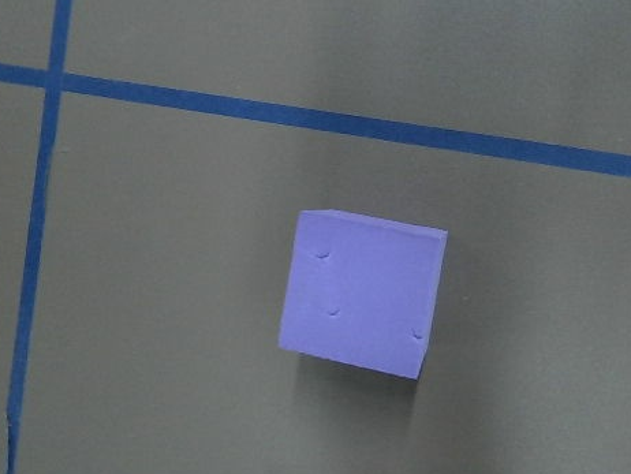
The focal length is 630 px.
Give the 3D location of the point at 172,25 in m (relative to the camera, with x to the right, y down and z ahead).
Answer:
(-0.075, -0.112, 0.339)

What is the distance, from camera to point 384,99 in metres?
0.31

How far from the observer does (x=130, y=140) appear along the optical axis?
1.146 ft

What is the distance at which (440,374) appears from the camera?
12.35 inches

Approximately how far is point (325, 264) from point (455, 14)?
0.14 meters

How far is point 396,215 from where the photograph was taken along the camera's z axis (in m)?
0.32

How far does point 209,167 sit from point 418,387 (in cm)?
15.8

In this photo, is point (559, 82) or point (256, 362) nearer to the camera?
point (559, 82)

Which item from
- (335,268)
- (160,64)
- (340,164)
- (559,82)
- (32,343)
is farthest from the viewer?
(32,343)

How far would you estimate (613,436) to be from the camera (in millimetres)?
295

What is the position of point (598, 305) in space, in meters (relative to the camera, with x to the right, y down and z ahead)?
(0.135, 0.033, 0.293)

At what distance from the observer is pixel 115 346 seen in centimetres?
35.8

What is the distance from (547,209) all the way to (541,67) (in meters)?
0.07

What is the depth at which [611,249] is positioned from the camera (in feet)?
0.95

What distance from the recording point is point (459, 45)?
0.30 m

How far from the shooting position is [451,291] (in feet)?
1.02

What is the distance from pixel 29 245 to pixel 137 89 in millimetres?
110

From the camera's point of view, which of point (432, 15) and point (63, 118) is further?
point (63, 118)

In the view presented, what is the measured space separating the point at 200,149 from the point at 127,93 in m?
0.05

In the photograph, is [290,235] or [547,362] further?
[290,235]

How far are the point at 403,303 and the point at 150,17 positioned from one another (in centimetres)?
20.9

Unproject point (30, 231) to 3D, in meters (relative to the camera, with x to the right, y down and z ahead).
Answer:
(-0.161, -0.003, 0.368)

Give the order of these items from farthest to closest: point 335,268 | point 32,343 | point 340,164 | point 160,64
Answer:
point 32,343, point 160,64, point 340,164, point 335,268
